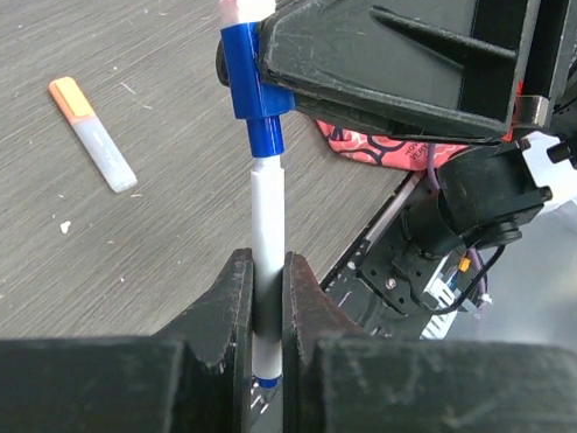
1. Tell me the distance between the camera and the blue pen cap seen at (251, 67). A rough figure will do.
11 centimetres
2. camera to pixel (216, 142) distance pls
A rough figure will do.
45 centimetres
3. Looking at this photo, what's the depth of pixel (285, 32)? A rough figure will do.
11 centimetres
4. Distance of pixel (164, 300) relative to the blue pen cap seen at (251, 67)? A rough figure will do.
30 centimetres
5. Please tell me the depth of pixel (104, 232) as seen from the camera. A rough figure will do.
38 centimetres
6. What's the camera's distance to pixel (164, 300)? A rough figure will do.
38 centimetres
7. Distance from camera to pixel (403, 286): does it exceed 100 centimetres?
no
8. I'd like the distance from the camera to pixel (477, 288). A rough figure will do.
52 centimetres
